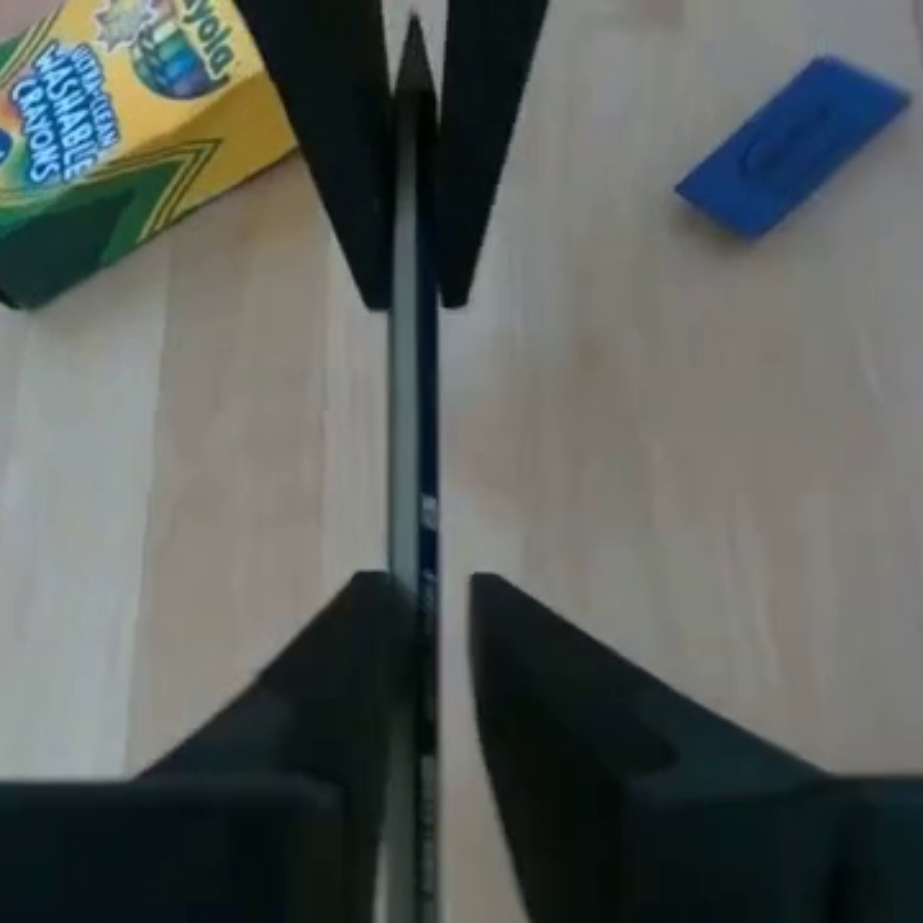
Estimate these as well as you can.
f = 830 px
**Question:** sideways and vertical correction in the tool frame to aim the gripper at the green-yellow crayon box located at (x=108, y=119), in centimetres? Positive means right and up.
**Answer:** -7.5, 6.7

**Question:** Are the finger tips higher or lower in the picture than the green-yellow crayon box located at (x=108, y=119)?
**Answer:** lower

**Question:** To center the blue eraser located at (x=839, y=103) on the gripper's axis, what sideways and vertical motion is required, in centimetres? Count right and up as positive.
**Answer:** 9.2, 6.9

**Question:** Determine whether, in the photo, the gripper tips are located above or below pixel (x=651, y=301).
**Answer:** below

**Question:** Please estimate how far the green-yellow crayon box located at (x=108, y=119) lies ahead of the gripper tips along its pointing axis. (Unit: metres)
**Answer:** 0.136

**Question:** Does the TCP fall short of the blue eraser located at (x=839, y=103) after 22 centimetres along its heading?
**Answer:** no

